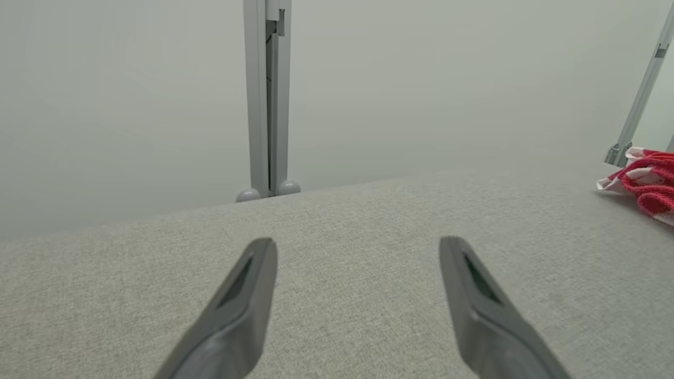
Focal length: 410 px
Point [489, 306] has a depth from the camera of 7.7 centimeters.
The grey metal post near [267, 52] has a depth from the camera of 61.1 centimeters.
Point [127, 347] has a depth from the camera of 20.0 centimeters.
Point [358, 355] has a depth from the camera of 19.9 centimeters.
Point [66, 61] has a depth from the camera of 47.9 centimeters.
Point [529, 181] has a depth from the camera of 44.2 centimeters.
